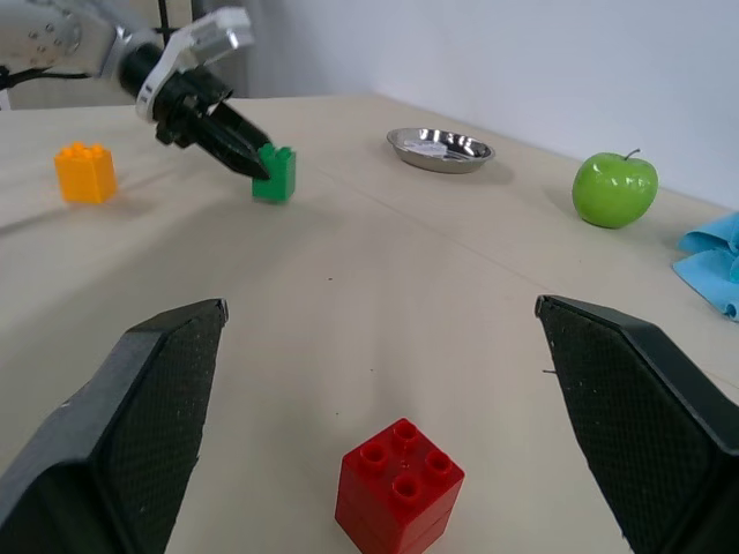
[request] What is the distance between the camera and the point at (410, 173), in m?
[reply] Its depth is about 0.536 m.
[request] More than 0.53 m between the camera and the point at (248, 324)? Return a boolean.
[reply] false
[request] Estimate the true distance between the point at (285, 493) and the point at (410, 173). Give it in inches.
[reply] Around 16.5 in.
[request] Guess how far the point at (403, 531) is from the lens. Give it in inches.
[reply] The point at (403, 531) sits about 5.6 in away.
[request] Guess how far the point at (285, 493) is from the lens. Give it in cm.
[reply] 18.1 cm or so.
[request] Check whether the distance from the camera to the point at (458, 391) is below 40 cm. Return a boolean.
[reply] true
